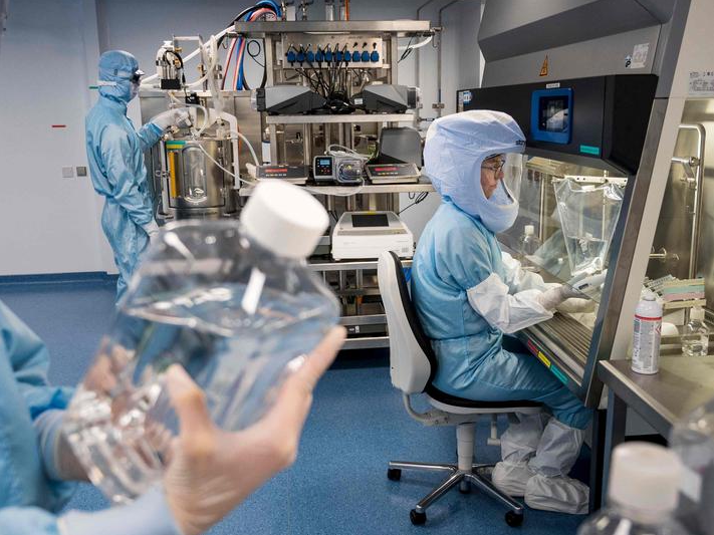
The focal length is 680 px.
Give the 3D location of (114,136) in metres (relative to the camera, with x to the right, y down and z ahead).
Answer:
(-1.64, -0.89, 4.51)

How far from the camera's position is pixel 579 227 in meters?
2.73

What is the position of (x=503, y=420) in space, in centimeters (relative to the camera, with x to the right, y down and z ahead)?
(74, 78, 346)

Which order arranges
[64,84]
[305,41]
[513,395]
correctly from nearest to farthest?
[513,395] < [305,41] < [64,84]

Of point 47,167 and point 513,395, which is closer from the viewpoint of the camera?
point 513,395

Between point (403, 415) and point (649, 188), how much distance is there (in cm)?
210

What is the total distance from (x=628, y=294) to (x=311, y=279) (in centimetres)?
119

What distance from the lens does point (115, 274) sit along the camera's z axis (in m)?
6.45

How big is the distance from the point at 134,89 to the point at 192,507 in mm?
4519

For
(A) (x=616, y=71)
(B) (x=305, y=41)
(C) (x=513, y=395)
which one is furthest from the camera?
(B) (x=305, y=41)

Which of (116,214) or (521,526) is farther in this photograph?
(116,214)

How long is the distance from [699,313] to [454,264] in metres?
0.79

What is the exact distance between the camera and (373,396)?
12.4 ft

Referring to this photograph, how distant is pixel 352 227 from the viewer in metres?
3.88

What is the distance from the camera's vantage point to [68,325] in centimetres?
515

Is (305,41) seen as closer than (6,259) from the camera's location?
Yes

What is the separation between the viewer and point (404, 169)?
3938mm

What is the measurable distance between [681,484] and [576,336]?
1771 mm

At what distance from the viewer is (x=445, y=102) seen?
22.5 feet

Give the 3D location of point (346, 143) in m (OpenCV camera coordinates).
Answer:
(-0.07, -0.81, 4.44)

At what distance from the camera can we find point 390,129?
4052 millimetres

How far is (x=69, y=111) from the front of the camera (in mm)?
6062

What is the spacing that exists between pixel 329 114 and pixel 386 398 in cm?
164
